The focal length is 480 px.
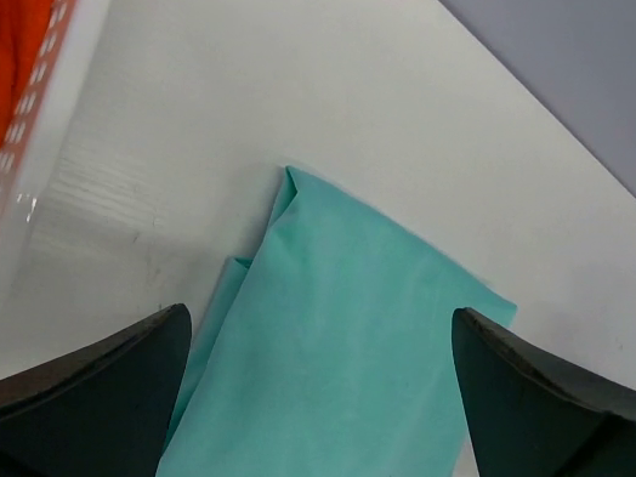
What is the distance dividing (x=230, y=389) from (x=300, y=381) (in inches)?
1.91

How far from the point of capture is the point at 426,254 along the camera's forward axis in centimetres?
36.5

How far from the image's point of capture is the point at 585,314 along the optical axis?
51.5 centimetres

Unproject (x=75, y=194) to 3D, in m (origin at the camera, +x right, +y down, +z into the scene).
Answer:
(-0.121, -0.022, 0.243)

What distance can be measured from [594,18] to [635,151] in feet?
0.662

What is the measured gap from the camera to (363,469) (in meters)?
0.329

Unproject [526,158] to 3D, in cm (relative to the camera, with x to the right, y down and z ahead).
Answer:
(19.4, -7.4, 43.8)

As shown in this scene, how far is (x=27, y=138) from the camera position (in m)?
0.160

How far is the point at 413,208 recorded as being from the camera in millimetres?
365

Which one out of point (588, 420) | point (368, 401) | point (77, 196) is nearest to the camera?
point (588, 420)

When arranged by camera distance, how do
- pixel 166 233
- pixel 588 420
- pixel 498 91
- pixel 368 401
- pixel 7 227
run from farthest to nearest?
pixel 498 91, pixel 368 401, pixel 166 233, pixel 7 227, pixel 588 420

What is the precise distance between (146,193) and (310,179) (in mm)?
96

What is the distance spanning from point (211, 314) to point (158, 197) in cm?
7.3

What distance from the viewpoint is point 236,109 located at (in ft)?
0.937

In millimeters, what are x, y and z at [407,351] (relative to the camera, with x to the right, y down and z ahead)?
(67, 85, 353)

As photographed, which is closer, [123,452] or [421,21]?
[123,452]

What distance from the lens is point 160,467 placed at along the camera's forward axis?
0.246m

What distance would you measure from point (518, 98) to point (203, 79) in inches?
11.46

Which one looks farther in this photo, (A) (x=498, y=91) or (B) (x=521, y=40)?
(A) (x=498, y=91)

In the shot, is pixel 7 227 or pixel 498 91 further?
pixel 498 91

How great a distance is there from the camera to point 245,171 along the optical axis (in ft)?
0.955

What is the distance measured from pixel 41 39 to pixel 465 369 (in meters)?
0.191

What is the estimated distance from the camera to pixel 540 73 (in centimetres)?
40.9
